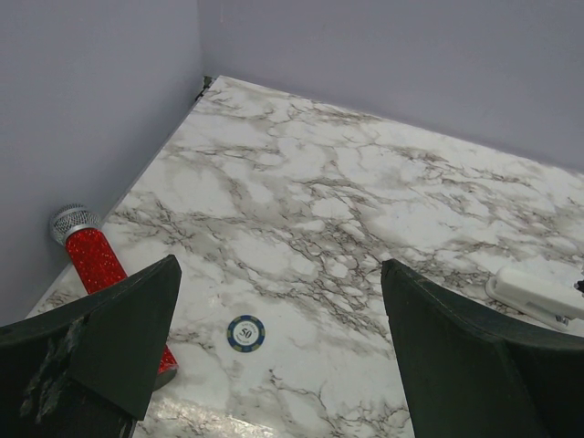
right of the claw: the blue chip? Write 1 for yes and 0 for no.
0

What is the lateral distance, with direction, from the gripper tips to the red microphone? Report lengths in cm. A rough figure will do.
Just about 23 cm to the left.

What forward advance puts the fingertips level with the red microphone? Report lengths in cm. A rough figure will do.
16 cm along the approach axis.

